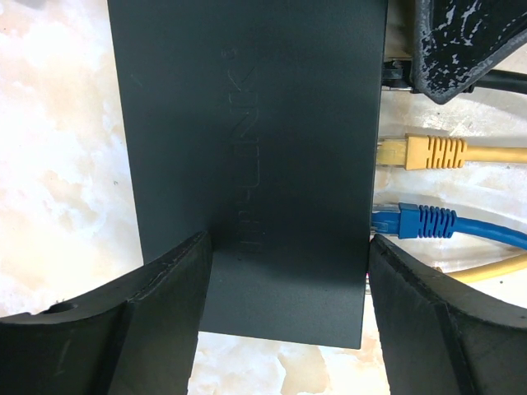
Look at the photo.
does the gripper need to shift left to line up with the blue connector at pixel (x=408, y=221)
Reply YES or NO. NO
